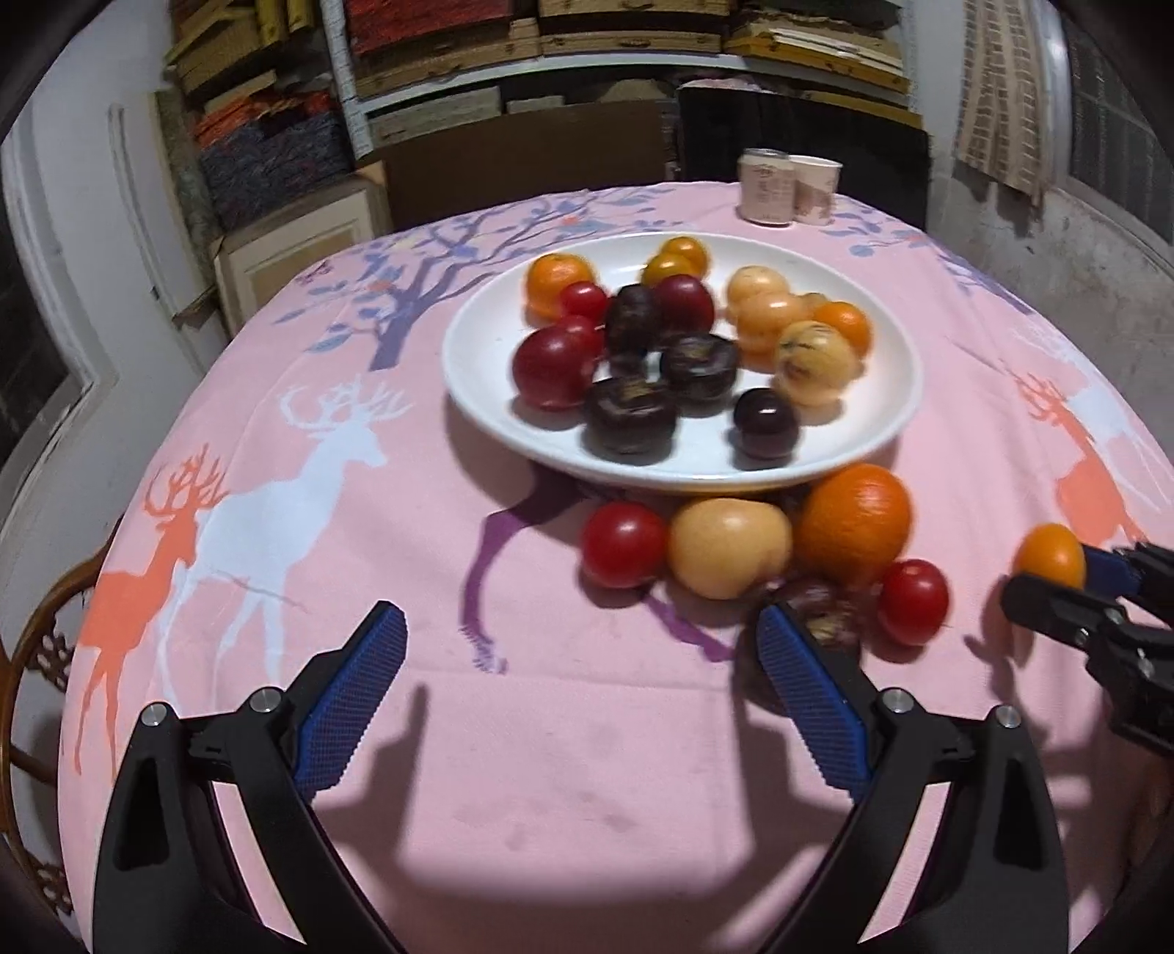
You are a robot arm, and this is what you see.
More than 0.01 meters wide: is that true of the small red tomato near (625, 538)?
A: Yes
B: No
A
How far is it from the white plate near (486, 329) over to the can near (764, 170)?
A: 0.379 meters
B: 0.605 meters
A
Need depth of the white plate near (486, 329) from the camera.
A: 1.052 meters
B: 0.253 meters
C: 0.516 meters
B
